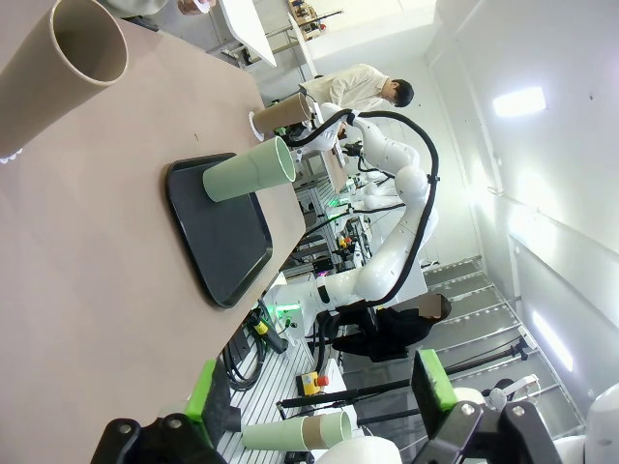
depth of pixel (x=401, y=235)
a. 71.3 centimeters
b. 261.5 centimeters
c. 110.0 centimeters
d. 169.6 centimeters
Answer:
c. 110.0 centimeters
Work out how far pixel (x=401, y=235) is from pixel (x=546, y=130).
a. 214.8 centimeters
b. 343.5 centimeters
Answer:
a. 214.8 centimeters
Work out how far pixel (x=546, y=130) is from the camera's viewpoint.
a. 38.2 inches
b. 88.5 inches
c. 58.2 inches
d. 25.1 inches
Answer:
b. 88.5 inches
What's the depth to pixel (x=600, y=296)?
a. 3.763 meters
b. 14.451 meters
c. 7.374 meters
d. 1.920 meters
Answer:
d. 1.920 meters
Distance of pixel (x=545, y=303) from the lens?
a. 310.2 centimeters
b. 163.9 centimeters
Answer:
a. 310.2 centimeters
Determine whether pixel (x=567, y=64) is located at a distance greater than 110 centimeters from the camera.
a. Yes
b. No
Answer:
a. Yes
